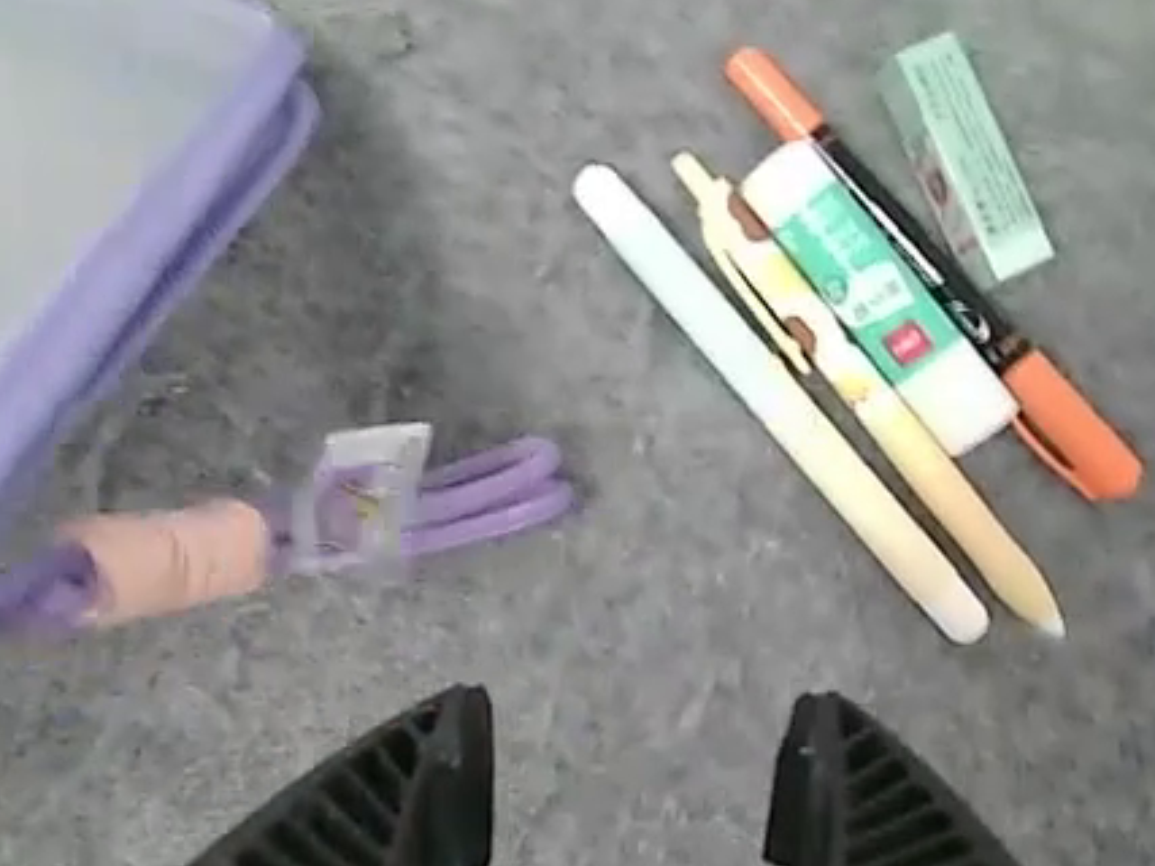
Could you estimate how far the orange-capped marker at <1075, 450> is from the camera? Around 0.286m
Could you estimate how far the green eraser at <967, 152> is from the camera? Around 0.288m
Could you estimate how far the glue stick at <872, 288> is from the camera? Around 0.282m
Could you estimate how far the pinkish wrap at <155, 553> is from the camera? Around 0.241m
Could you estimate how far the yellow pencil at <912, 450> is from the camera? Around 0.286m
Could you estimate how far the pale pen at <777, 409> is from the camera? Around 0.287m
